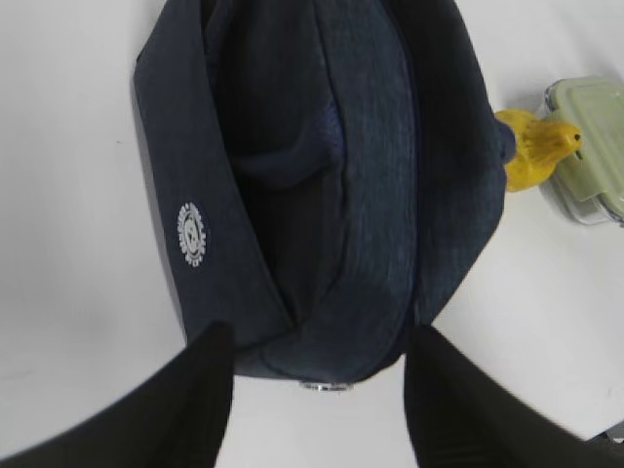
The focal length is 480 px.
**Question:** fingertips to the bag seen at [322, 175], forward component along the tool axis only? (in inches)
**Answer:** 3.1 in

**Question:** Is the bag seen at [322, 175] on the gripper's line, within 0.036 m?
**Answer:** yes

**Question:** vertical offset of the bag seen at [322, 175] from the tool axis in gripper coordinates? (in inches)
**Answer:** up 1.0 in

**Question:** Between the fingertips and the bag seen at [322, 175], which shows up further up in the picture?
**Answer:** the bag seen at [322, 175]

